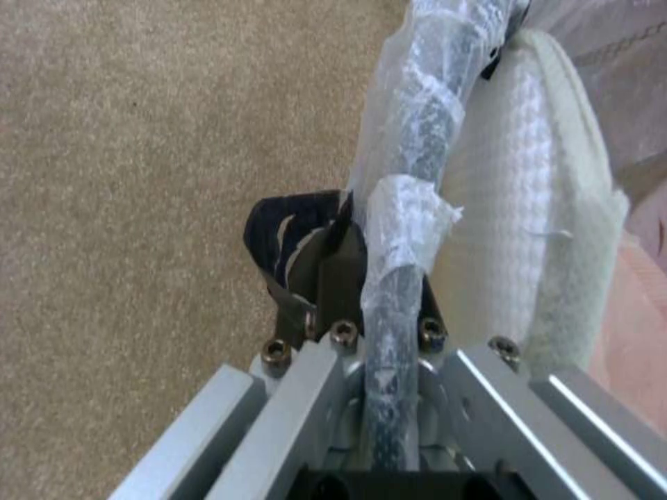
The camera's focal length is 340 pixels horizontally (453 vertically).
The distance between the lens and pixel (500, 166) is 15.0 centimeters.
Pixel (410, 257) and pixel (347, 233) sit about 4.8 centimeters from each other.
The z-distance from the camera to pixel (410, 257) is 10.1 centimeters.
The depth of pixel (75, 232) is 29.5 centimeters.
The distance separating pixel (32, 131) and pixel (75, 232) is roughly 8.3 centimeters.
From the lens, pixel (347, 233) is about 14.5 centimeters away.
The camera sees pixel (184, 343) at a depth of 30.3 centimeters.
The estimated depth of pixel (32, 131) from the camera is 30.4 centimeters.
